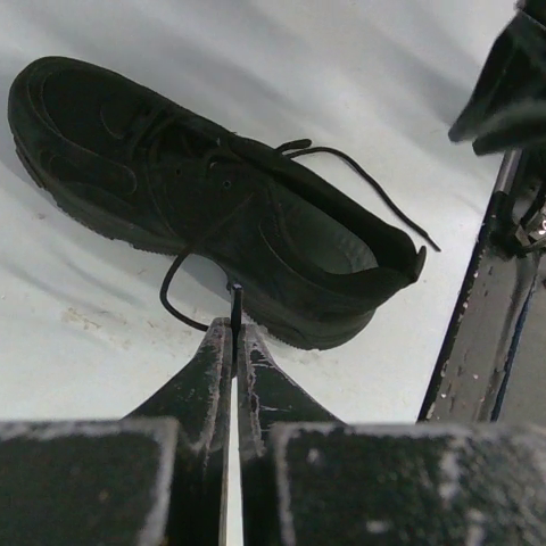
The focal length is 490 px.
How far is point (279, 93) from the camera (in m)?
0.420
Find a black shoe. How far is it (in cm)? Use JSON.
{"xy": [171, 184], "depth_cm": 28.1}
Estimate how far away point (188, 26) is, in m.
0.407
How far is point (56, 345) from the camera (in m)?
0.314
